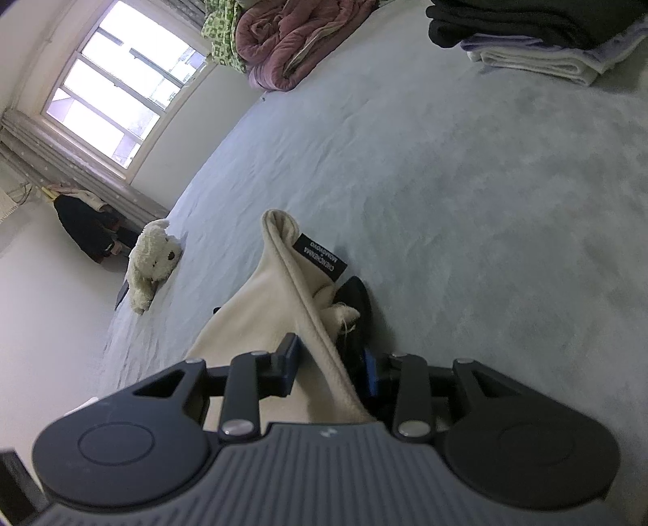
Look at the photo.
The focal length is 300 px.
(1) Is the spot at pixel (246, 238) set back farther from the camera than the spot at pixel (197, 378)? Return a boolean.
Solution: True
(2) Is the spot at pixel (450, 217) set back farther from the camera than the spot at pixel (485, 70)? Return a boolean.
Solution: False
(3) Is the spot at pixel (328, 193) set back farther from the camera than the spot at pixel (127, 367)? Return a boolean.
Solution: False
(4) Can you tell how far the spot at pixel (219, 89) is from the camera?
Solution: 207.4 centimeters
